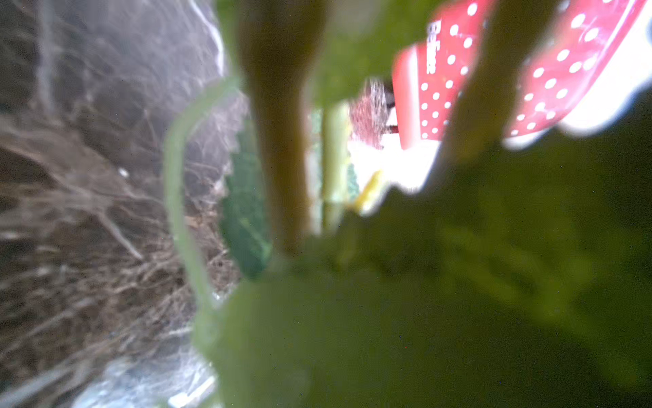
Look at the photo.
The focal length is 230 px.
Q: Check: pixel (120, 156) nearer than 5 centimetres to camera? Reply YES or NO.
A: NO.
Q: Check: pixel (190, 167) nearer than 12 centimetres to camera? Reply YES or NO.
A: YES.
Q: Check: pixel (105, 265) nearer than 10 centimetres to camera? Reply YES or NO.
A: YES.
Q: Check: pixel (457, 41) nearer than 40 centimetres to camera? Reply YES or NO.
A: YES.
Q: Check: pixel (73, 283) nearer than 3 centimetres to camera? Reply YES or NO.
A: NO.
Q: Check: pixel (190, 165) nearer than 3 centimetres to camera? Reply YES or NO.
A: NO.
